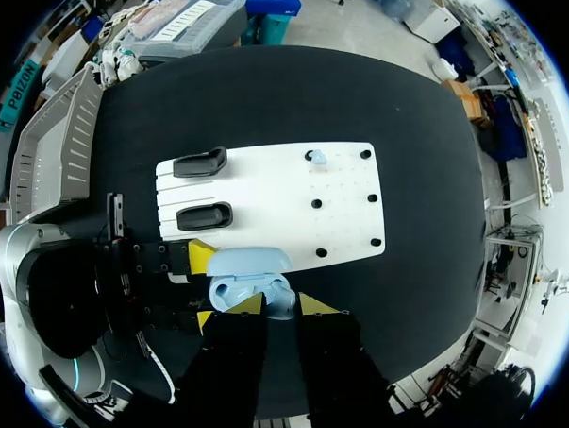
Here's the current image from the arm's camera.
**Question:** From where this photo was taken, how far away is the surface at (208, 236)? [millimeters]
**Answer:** 227 millimeters

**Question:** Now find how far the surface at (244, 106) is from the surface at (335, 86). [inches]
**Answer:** 5.7 inches

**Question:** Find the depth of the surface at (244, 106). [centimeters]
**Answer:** 24.0 centimeters

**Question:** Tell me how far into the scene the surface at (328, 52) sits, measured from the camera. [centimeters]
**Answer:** 25.8 centimeters

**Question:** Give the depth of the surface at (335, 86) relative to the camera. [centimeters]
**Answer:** 25.7 centimeters

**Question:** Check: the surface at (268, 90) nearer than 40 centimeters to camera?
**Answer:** Yes

